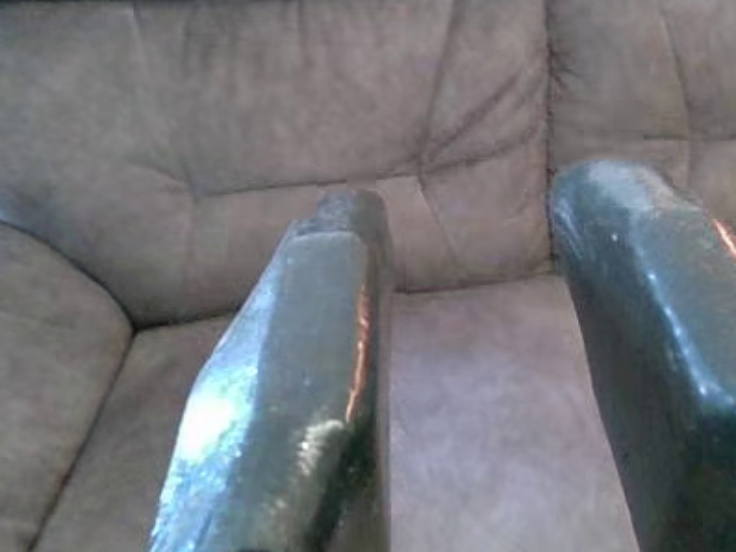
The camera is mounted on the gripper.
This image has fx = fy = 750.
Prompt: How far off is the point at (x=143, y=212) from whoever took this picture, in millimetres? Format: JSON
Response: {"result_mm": 746}

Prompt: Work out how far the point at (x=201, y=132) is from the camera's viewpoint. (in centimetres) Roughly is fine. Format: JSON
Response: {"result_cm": 74}

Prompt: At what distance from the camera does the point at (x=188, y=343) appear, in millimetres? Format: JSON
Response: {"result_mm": 739}

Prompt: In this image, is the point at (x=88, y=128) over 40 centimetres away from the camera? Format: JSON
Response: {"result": true}

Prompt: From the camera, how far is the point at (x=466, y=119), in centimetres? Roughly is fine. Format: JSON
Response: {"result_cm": 77}

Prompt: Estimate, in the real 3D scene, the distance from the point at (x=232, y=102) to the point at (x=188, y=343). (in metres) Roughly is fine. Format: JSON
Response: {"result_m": 0.24}

